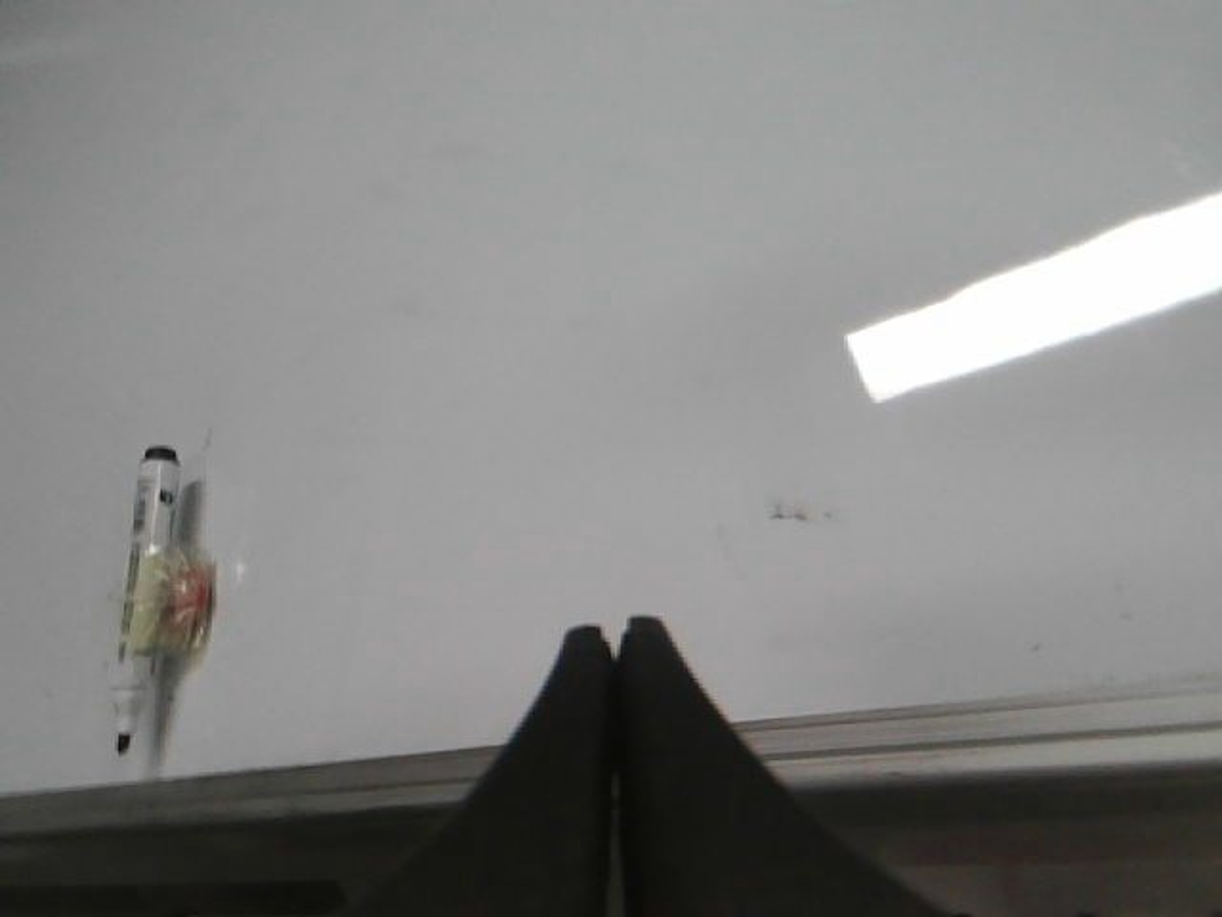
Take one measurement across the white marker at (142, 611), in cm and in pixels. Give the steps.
Real size: about 12.9 cm
Edge pixels: (125, 752), (162, 448)
Size in the image = sqrt((162 - 125)^2 + (752 - 448)^2) = 306 px
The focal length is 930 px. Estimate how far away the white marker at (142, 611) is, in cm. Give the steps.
Depth = focal length * real size / size in the image = 930 * 12.9 / 306 = 39.2 cm
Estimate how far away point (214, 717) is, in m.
0.382
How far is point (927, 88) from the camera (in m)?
0.300
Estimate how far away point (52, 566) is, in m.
0.475
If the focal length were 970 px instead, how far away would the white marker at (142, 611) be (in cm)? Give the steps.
Depth = focal length * real size / size in the image = 970 * 12.9 / 306 = 40.9 cm
